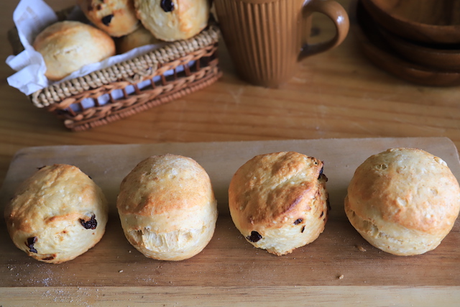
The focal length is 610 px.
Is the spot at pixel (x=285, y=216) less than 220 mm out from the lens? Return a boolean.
False
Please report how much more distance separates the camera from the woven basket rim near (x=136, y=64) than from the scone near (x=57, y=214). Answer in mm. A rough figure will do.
74 mm
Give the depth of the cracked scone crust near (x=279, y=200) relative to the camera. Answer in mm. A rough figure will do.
384 mm
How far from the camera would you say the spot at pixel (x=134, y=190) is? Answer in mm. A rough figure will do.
400 mm
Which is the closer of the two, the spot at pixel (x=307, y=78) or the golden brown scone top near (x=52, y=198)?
The golden brown scone top near (x=52, y=198)
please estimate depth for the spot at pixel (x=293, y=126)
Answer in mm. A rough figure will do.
505 mm
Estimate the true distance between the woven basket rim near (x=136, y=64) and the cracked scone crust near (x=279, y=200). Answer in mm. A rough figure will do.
166 mm
